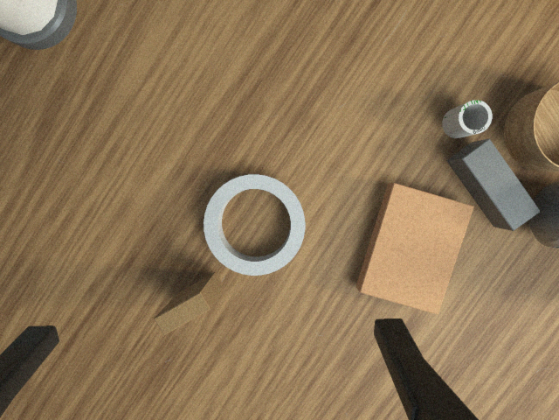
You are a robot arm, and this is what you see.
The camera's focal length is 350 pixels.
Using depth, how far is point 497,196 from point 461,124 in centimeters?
8.0

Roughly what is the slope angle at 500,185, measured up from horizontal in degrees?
0

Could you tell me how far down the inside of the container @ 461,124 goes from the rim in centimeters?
3.2

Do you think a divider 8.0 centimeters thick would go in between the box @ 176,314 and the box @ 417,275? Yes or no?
Yes

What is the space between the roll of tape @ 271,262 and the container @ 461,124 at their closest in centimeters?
17.3

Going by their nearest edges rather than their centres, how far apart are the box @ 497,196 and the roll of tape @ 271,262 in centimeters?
16.5

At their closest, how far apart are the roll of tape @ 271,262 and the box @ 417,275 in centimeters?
7.4

